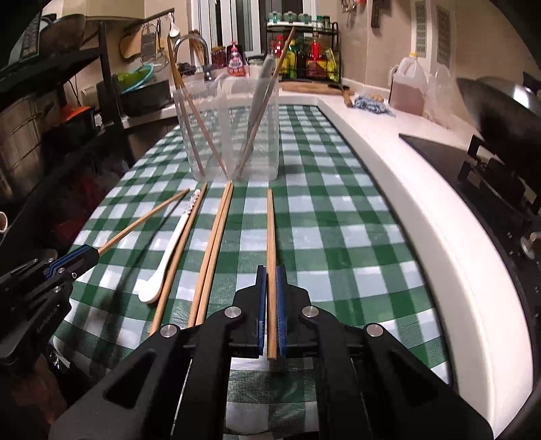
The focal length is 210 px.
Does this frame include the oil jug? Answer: Yes
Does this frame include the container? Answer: Yes
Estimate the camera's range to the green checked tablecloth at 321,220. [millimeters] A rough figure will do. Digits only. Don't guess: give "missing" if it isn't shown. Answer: 247
